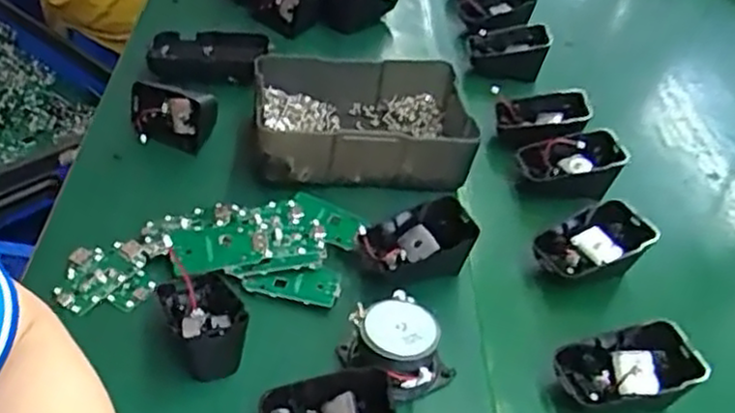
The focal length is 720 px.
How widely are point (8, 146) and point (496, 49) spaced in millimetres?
633

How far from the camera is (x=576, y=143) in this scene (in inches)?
22.97

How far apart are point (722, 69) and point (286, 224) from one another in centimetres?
93.0

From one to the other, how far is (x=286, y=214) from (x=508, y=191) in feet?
0.624

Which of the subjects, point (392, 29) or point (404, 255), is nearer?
point (404, 255)

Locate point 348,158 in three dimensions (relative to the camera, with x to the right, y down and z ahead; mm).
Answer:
(-16, -34, 538)

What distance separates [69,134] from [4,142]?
9.4 centimetres

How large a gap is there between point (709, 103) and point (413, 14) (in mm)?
637

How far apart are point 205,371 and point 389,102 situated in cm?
30.7

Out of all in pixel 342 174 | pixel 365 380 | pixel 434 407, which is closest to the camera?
pixel 365 380

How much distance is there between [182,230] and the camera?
18.87 inches

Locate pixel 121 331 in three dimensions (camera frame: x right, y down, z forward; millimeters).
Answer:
(-154, 78, 428)

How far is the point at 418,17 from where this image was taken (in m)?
0.796

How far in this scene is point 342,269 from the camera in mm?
496

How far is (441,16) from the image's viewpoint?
0.849 meters

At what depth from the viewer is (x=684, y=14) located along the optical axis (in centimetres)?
125.6

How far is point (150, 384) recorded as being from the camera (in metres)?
0.410

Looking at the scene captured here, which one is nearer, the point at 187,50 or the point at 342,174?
the point at 342,174

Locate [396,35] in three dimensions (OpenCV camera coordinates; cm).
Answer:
(2.3, -16.9, 76.8)

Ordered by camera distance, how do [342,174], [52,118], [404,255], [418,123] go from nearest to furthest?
[404,255] < [342,174] < [418,123] < [52,118]

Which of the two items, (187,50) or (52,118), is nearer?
(187,50)

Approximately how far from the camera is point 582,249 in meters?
0.512

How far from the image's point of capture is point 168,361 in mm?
416
